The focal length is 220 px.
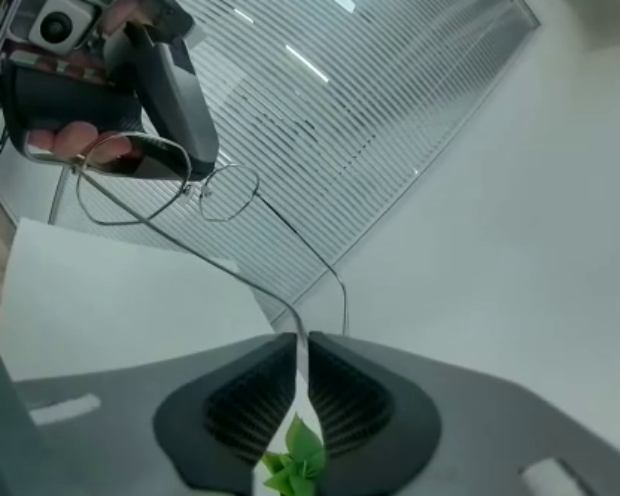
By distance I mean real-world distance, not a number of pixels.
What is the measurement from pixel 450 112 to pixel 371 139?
11.35 inches

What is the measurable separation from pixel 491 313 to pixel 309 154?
0.620m

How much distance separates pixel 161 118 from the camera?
8.8 cm

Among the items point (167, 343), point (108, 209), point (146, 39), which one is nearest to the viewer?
point (146, 39)

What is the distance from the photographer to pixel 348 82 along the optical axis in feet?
1.693

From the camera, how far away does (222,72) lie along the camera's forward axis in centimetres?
46.2

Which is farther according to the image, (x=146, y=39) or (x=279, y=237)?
(x=279, y=237)

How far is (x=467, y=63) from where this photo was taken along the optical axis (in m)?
0.497

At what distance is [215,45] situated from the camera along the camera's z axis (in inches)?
16.71

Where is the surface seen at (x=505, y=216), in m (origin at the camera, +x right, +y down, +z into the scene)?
(0.517, -0.068, 0.485)

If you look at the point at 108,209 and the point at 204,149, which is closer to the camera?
the point at 204,149

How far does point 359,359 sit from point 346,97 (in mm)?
645

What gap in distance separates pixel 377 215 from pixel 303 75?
46.3cm

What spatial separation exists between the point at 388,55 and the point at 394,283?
65.6 centimetres

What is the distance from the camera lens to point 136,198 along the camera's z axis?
512mm

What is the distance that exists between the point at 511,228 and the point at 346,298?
1.635 feet

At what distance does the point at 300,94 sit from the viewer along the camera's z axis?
517mm

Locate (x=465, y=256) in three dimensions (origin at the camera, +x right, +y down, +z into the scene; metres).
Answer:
(0.408, 0.032, 0.532)

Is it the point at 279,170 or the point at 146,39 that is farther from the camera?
the point at 279,170

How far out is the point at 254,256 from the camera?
2.205ft

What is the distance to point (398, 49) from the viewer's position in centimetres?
47.9

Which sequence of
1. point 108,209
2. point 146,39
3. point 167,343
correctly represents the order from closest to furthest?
1. point 146,39
2. point 167,343
3. point 108,209

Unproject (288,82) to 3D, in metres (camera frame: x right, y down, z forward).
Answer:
(-0.056, -0.434, 0.498)
